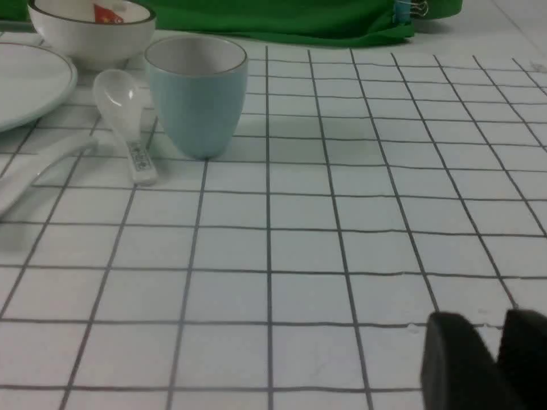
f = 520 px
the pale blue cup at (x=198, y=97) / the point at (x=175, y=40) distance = 6.7 centimeters
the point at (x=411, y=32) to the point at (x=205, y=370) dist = 53.0 centimeters
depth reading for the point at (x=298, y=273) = 32.0 centimeters
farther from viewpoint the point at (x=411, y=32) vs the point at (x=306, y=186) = the point at (x=411, y=32)
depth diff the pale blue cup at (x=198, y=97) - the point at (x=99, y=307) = 7.7 centimeters
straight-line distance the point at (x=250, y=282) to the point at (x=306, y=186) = 10.9 centimeters
